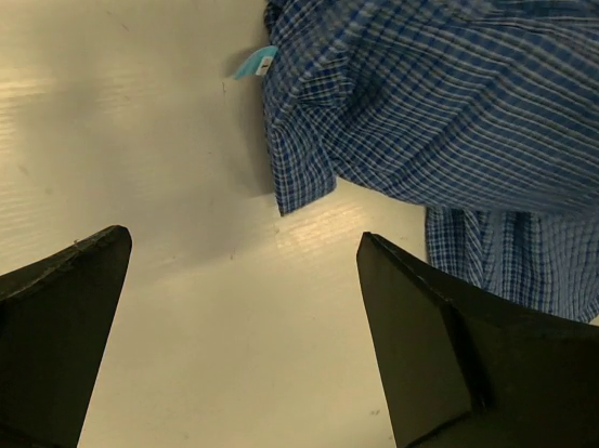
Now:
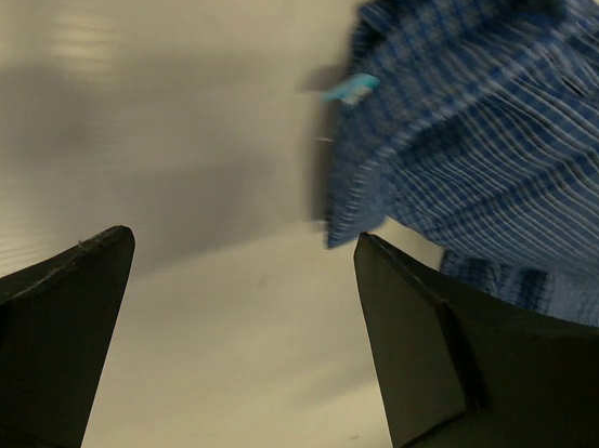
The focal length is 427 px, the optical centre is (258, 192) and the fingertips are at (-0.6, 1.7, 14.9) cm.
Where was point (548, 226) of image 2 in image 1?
[493, 160]
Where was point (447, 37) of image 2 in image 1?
out of view
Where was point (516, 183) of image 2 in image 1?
[445, 122]
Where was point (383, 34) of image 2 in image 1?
[283, 8]
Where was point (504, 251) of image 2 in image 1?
[463, 194]
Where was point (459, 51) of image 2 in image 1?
[334, 5]
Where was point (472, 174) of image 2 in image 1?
[403, 121]
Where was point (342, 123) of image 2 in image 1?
[262, 95]
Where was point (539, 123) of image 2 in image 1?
[435, 57]
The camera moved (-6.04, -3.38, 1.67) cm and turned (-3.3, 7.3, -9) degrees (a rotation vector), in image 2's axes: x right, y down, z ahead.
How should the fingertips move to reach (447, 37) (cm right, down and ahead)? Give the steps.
Same point in image 1: out of view, so can't triangulate
Depth ≈ 19.7 cm
Right of the camera = (x - centre x) × depth / focal length = (447 - 258) × 19.7 / 427 = 8.7 cm
Down from the camera = (y - centre y) × depth / focal length = (37 - 192) × 19.7 / 427 = -7.2 cm
Offset = (right, down, depth) - fingertips = (8.7, -7.2, 19.7) - (-0.6, 1.7, 14.9) = (9.3, -8.9, 4.8) cm
Is that point where the fingertips would close? no
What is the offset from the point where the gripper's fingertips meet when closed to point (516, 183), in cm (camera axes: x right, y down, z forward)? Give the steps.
Same point in image 1: (445, 122)
Lens distortion: small
Corrected for the turn = (445, 122) rotated by (3.3, -7.3, 9) degrees = (395, 125)
Parallax in x = 395 - 516 = -121 px
Pixels from centre = 395 - 258 = 137 px
Depth = (focal length × move right - pixels from centre × move ahead) / parallax = (427 × (-6.04) - 137 × 1.67) / (-121) = (-2579.08 - 228.79) / (-121) = -2807.87 / (-121) = 23.2 cm
Right of the camera = (x - centre x) × depth / focal length = (516 - 258) × 23.2 / 427 = 14.0 cm
Down from the camera = (y - centre y) × depth / focal length = (183 - 192) × 23.2 / 427 = -0.5 cm
Offset = (right, down, depth) - fingertips = (14.0, -0.5, 23.2) - (-0.6, 1.7, 14.9) = (14.6, -2.2, 8.3) cm
Is that point where the fingertips would close? no
